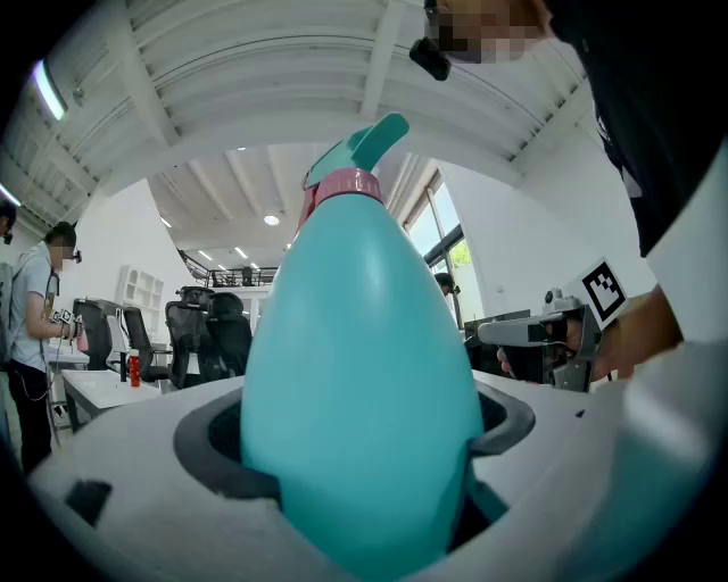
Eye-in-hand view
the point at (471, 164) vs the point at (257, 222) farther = the point at (257, 222)
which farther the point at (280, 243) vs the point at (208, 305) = the point at (280, 243)
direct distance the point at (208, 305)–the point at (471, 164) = 9 feet
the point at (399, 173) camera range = 14 feet
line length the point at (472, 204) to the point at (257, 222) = 23 feet
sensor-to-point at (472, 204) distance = 8 feet
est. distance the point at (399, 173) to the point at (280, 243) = 16 feet
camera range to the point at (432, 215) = 14 feet
